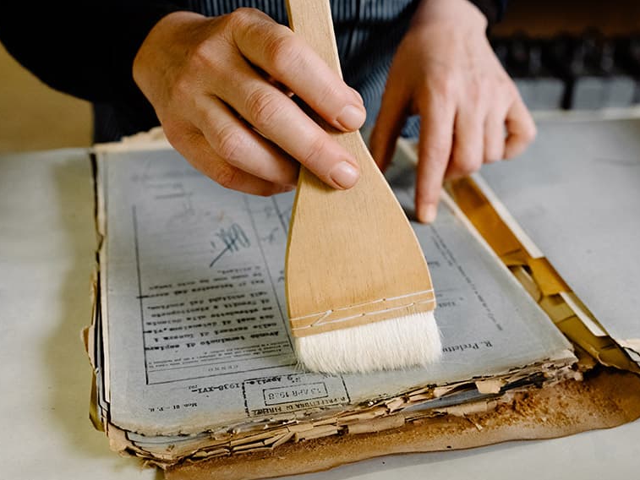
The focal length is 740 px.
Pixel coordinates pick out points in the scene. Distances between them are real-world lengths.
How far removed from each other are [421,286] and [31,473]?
10.0 inches

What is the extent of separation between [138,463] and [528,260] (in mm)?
325

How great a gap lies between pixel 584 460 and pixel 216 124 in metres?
0.32

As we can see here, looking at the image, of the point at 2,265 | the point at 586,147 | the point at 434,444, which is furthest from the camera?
the point at 586,147

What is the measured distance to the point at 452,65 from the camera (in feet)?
2.11

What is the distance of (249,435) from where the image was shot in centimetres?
44

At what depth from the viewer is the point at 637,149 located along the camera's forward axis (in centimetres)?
74

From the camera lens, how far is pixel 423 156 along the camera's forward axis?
2.04 feet

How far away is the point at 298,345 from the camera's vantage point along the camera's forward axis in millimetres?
468

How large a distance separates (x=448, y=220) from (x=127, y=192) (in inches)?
11.3

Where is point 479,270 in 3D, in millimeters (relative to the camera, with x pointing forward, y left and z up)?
(566, -124, -24)

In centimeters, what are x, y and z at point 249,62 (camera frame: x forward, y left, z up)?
(49, 5, 12)

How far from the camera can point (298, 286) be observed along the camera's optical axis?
0.46 metres

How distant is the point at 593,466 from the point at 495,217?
248 mm

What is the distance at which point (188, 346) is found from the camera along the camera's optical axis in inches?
19.6

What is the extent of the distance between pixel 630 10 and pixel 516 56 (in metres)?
0.67

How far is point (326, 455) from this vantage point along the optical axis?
17.6 inches

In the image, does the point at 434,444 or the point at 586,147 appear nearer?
the point at 434,444

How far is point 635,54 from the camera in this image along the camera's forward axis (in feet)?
5.37

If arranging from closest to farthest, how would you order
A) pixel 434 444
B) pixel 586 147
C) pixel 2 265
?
pixel 434 444 → pixel 2 265 → pixel 586 147

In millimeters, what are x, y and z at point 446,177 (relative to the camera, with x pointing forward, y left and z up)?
(656, -114, 56)

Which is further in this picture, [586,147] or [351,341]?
[586,147]
